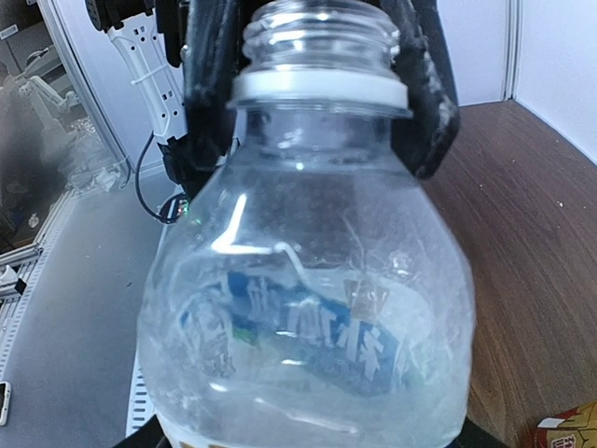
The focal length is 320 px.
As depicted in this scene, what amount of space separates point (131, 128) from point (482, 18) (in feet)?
2.841

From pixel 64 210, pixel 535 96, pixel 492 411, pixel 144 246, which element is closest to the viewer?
pixel 492 411

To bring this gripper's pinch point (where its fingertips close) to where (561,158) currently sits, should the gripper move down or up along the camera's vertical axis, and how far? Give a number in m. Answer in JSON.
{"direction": "up", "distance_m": 0.176}

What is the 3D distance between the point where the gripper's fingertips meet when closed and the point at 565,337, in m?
0.344

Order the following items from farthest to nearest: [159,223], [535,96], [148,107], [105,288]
1. [535,96]
2. [159,223]
3. [105,288]
4. [148,107]

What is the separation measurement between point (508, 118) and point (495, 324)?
0.514 metres

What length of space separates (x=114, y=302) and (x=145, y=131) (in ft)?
1.366

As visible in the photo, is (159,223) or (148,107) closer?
(148,107)

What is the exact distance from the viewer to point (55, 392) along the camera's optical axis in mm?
316

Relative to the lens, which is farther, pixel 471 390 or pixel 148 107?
pixel 148 107

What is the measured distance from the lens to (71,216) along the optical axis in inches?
25.52

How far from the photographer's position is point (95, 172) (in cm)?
73.8

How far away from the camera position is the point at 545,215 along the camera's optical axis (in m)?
0.379

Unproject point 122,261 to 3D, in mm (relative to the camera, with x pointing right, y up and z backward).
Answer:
(-312, -69, -485)

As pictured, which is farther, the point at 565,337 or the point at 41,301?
the point at 41,301

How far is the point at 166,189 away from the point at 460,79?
0.729m

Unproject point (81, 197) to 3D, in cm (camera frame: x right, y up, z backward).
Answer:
(-59.3, 6.6, -70.5)

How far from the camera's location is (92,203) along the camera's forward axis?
2.157ft

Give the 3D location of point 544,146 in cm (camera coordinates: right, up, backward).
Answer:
(48.0, 15.1, -49.1)

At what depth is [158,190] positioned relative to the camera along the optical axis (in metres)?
0.623

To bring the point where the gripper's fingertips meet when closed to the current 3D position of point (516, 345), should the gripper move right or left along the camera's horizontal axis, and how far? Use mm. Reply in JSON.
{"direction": "right", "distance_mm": 228}

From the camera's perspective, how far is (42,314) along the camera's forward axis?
43.2 centimetres

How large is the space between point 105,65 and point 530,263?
33.08 inches

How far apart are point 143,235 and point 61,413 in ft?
1.106

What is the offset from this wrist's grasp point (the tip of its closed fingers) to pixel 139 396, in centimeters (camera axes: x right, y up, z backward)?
(-20.0, -15.6, -21.6)

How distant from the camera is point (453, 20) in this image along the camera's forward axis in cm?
55.8

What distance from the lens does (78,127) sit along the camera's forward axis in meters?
1.027
